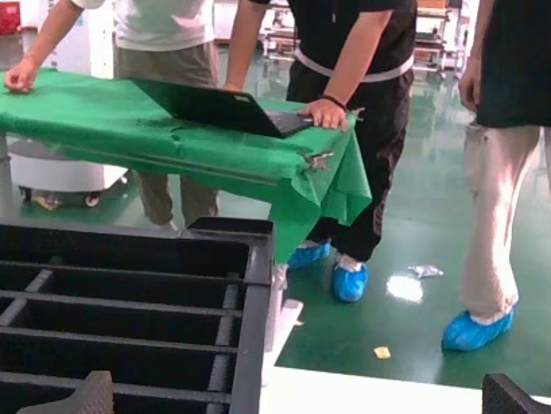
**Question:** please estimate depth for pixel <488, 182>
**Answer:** About 4.6 feet.

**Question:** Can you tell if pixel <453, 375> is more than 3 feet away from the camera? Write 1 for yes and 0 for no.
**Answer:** 1

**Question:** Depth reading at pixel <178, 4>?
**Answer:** Maybe 4.7 feet.

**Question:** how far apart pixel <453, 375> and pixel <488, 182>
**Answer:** That's roughly 2.0 feet.

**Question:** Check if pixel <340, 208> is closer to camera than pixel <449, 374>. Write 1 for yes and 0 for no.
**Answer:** 1

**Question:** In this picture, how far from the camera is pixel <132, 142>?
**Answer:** 3.6 feet from the camera.

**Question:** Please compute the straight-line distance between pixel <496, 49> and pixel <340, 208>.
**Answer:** Around 1.8 feet, point to point.

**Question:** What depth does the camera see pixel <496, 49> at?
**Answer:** 4.2 feet.

